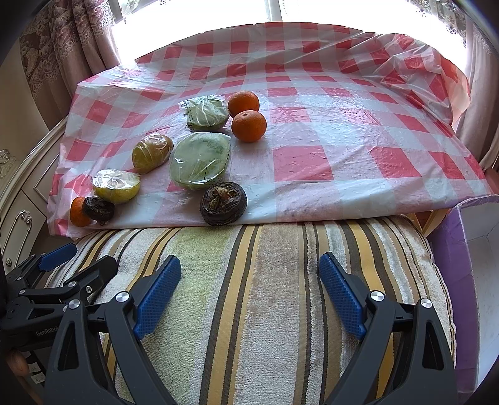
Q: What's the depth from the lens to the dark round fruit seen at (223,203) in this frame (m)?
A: It's 0.145 metres away.
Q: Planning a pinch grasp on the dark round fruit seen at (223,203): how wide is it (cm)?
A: Around 3.9 centimetres across.
